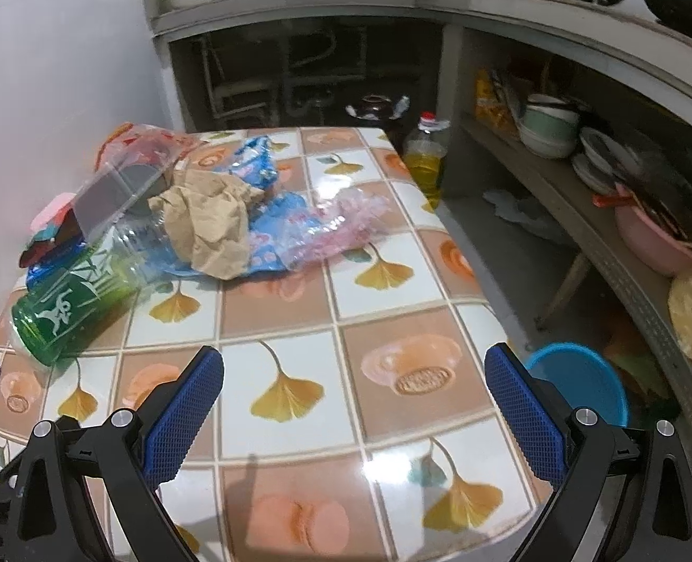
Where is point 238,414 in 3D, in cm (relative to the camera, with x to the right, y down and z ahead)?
(-7.6, 9.4, 20.6)

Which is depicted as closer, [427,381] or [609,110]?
[427,381]

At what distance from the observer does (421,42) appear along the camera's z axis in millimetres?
1137

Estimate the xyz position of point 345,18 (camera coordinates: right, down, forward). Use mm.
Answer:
(-11, -984, 924)

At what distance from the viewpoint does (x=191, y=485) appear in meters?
0.166

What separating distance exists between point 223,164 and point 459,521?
1.685 feet

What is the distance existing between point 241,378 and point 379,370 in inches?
4.02

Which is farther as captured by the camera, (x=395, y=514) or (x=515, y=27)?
(x=515, y=27)

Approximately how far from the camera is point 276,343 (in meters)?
0.246

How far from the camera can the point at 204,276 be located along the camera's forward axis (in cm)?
29.6

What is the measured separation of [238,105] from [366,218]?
1474 mm

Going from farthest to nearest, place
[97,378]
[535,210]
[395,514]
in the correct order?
1. [535,210]
2. [97,378]
3. [395,514]

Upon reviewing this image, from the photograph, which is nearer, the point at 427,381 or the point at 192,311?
the point at 427,381

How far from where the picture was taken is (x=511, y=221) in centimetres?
107.5

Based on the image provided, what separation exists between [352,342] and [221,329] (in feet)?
0.361

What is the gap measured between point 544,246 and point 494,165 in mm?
358

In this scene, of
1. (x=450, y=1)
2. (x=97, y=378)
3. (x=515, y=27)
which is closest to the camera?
(x=97, y=378)

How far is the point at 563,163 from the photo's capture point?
67.7cm

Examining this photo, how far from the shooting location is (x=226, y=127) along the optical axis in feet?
4.780

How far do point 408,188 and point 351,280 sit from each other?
171 millimetres

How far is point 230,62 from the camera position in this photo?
1.228m

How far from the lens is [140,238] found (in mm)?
260

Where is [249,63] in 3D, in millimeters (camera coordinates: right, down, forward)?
(-474, -1032, 1245)
